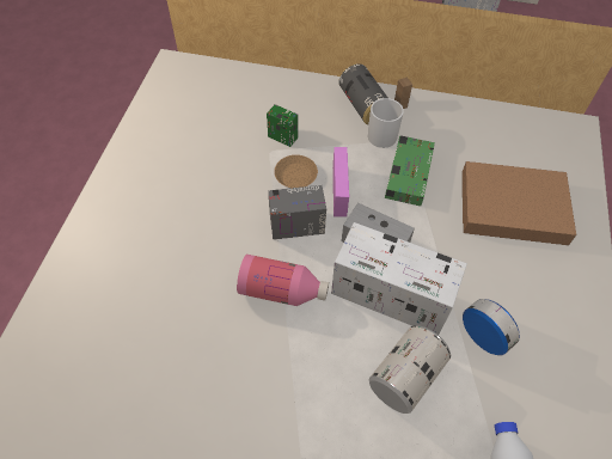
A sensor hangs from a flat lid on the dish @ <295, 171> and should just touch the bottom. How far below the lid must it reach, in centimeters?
1.3
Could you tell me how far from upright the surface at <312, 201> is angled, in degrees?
90
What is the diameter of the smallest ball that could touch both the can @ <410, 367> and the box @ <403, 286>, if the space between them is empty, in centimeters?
2.1
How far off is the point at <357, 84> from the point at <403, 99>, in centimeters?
10.1
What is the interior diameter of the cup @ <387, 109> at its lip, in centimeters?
5.7
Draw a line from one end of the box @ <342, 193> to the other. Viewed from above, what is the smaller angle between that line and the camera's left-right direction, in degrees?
90
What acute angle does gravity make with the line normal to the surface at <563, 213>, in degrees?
0
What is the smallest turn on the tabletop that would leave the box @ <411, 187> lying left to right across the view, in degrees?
75
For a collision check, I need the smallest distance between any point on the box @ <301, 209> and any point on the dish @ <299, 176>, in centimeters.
4.5
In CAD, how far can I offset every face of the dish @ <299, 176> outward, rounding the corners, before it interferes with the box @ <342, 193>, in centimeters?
2.9
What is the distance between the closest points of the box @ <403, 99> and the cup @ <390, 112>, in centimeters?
5.4
